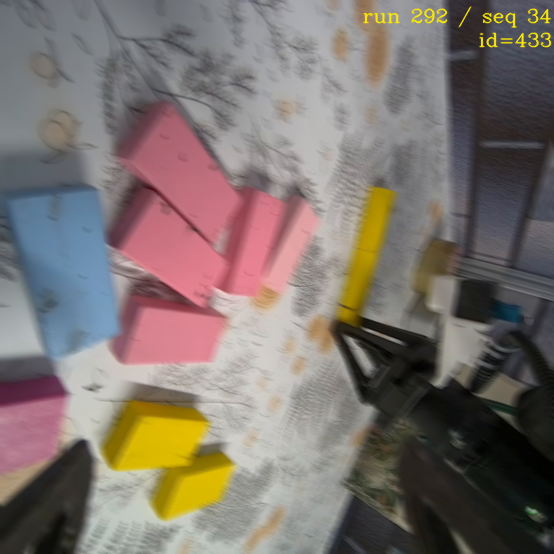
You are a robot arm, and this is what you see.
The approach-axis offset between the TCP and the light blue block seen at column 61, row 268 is 4.1 cm.
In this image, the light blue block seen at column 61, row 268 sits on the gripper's left.
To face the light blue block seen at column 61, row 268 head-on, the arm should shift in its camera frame up.
